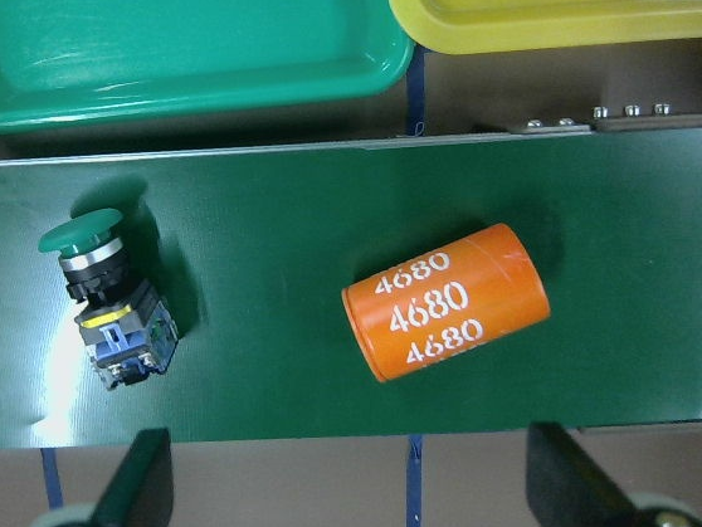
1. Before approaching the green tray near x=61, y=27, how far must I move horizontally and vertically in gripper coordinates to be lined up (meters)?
0.145 left, 0.150 up
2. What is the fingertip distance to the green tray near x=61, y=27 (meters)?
0.275
